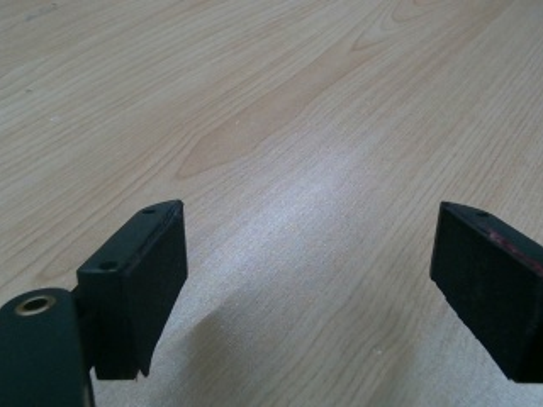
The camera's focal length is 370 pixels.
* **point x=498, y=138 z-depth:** 19.0cm
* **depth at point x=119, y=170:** 17.5cm
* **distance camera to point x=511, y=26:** 26.0cm
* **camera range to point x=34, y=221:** 15.8cm
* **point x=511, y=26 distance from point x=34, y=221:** 32.2cm
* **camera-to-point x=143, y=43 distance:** 24.4cm
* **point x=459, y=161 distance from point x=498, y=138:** 3.1cm
